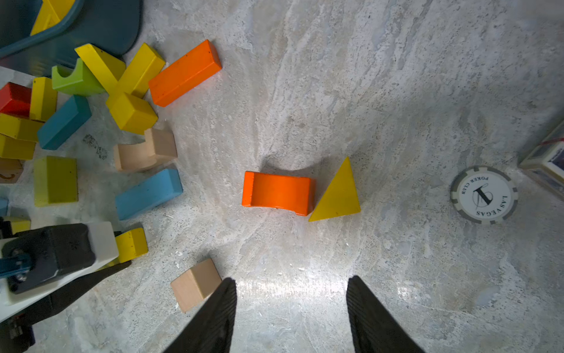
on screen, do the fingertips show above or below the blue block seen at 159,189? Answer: below
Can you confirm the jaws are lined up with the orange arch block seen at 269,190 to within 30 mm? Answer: yep
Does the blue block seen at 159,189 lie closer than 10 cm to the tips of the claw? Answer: nope
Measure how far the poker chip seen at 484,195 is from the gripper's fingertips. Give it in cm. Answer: approx. 16.6 cm
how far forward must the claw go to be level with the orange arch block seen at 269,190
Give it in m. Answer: approx. 0.090 m
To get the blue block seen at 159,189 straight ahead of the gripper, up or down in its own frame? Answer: down
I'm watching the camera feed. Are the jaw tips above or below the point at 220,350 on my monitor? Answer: above
